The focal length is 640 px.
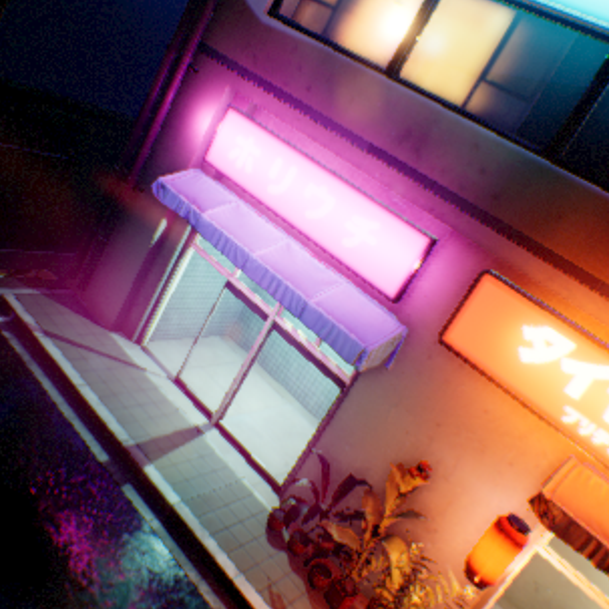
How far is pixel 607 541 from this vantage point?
772 cm

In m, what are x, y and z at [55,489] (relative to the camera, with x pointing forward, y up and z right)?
(8.96, -2.56, -3.50)

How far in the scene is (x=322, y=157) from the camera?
1075cm

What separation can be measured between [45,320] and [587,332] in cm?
924

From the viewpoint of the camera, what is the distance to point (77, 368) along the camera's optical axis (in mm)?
11231

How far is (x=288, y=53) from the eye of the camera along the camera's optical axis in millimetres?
10452

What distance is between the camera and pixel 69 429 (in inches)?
400

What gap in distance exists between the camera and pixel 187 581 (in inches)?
348

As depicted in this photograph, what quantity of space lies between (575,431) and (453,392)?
5.46 ft

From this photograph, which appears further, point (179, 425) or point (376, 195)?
point (179, 425)

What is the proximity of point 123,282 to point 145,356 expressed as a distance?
1548mm

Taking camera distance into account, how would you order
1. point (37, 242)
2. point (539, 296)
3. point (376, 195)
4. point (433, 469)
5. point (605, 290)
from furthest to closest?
point (37, 242) > point (376, 195) > point (433, 469) > point (539, 296) > point (605, 290)

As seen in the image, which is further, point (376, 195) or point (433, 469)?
point (376, 195)

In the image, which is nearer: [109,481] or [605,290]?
[605,290]

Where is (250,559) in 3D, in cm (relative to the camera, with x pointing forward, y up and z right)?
(950, -366, -81)

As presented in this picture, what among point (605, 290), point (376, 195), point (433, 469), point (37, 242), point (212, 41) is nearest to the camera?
point (605, 290)

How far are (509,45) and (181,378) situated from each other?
26.6 feet

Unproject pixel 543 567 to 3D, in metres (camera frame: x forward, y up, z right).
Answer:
(11.74, -4.53, 4.11)

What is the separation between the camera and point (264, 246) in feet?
34.5

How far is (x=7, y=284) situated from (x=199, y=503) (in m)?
5.99

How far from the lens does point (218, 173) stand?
11.8 meters

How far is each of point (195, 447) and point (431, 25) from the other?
309 inches

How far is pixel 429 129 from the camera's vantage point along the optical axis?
916 centimetres
